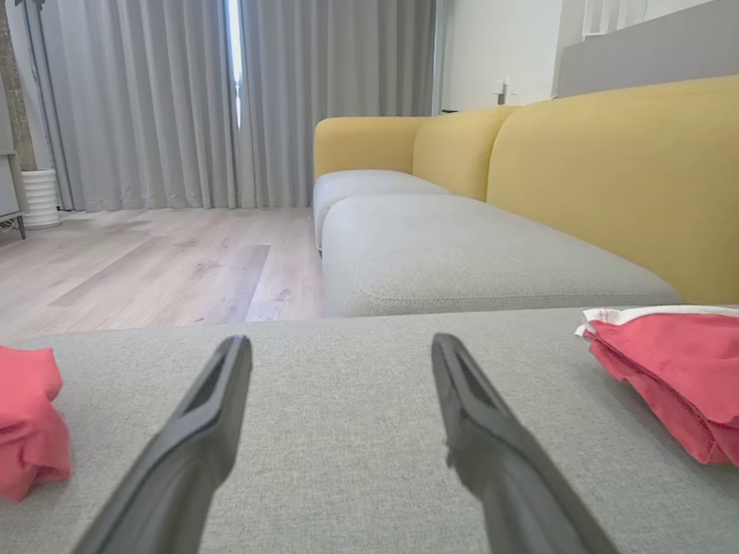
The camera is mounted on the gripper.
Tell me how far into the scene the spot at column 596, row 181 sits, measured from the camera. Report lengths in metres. 1.103
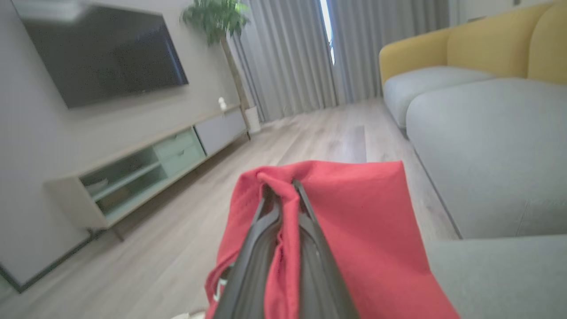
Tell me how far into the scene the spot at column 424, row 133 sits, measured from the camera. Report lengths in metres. 0.951
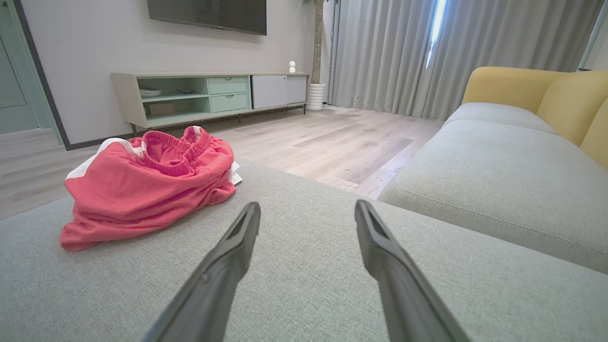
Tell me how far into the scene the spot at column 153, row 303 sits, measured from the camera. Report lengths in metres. 0.206
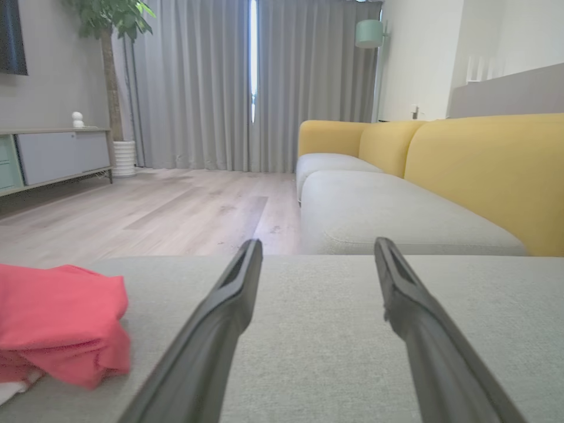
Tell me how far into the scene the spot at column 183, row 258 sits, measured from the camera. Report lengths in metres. 0.479
